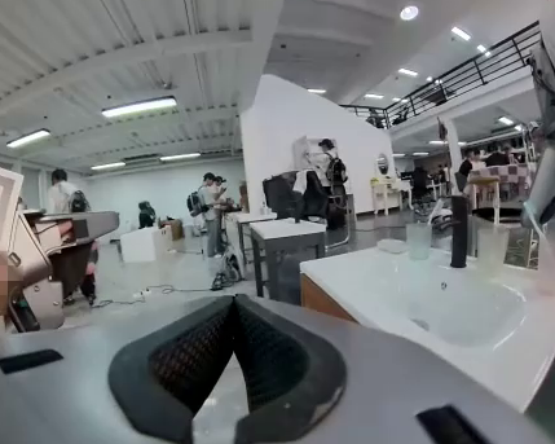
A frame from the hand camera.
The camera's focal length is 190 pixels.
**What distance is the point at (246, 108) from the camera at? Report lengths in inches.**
117.7in.

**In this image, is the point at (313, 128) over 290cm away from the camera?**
Yes.

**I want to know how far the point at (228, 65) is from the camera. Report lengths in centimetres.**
208.4cm.

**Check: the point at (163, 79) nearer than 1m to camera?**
No.

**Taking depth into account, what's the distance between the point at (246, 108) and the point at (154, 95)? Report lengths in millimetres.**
1548mm.

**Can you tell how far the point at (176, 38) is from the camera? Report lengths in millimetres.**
1349mm.

